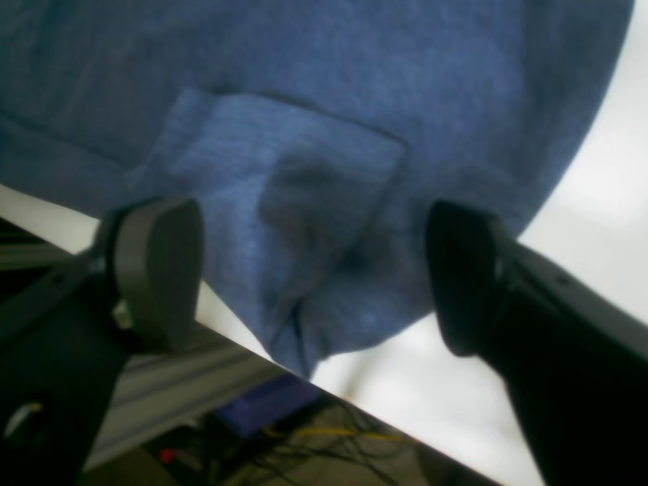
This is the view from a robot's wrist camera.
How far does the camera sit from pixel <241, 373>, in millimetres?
374 millimetres, roughly.
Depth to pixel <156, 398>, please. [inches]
12 inches or so.
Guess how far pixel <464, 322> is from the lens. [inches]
I'd estimate 3 inches.
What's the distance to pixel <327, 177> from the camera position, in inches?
Roughly 6 inches.
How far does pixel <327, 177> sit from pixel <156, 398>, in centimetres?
25 centimetres or so.
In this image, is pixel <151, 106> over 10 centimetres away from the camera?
yes
